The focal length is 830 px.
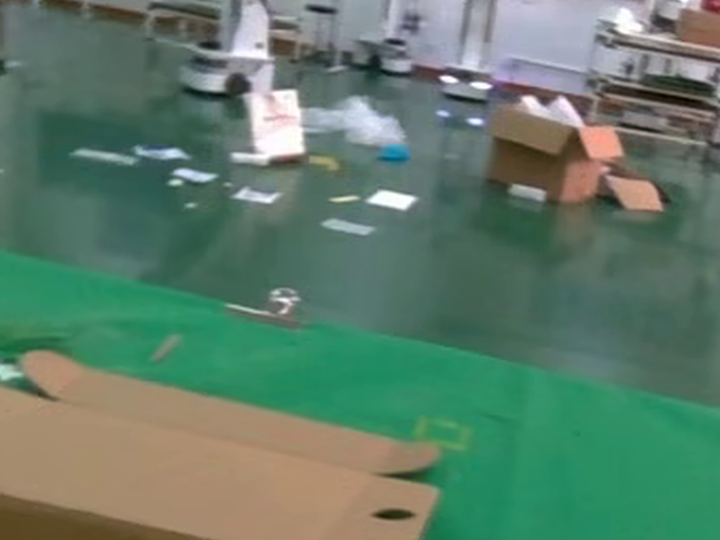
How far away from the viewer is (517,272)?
10.819 ft

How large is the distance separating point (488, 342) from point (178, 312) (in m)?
1.998

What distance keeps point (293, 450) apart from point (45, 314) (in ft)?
0.928

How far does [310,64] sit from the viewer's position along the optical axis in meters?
6.398

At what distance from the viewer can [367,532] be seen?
45.3 cm

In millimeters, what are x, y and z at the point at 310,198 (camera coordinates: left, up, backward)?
(210, 316, -3793)

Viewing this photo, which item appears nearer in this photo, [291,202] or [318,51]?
[291,202]

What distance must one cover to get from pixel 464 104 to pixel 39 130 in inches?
117.38

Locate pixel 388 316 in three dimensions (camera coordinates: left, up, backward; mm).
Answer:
(-100, -156, -2776)

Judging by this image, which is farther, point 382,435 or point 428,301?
point 428,301

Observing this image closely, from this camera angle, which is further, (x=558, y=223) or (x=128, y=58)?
(x=128, y=58)

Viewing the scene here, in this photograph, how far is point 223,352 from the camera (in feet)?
2.390

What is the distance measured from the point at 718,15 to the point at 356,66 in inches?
103.46

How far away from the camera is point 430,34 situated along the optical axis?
6.248 meters

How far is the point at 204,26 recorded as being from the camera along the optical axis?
21.035 feet

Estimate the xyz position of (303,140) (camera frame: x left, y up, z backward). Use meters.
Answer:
(0.291, 0.700, -4.677)

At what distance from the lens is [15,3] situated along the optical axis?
6.713 meters

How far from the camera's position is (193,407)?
63.5 cm

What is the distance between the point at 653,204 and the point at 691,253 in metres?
0.619

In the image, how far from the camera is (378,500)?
508 millimetres

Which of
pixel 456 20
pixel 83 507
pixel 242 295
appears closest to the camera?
pixel 83 507

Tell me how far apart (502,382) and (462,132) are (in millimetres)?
4825

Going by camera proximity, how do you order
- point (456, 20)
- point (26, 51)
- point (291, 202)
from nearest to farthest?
point (291, 202)
point (26, 51)
point (456, 20)
